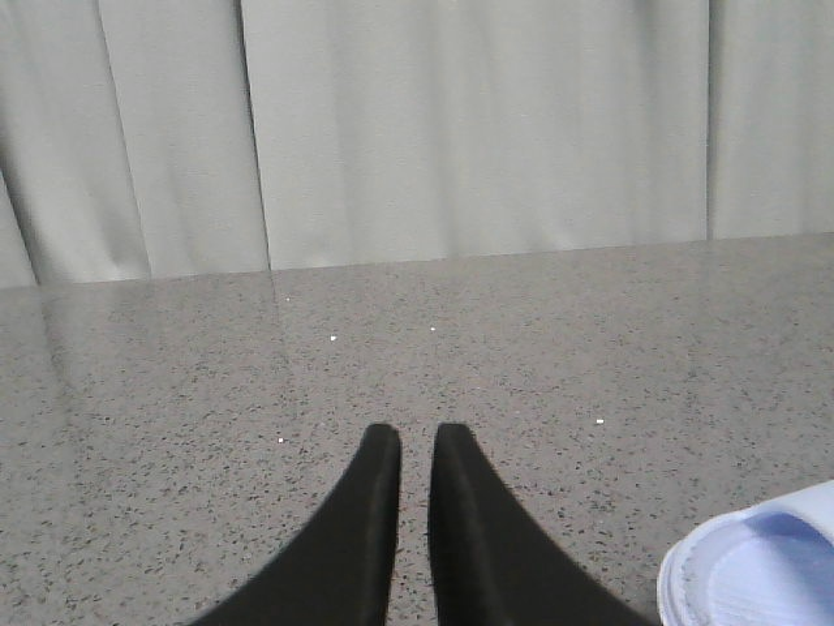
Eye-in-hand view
Q: How far above or below the gripper's pointing line does the slipper at column 757, row 564 sit in the in-hand camera in inches? Answer in JSON. Count down as positive.
A: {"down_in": 3.3}
Q: Is the slipper at column 757, row 564 located at the right of the gripper, in this picture? Answer in JSON.
A: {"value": true}
Q: I need the approach-axis distance from the fingertips to the slipper at column 757, row 564. Give it in inches. Answer in JSON.
A: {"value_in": 2.5}
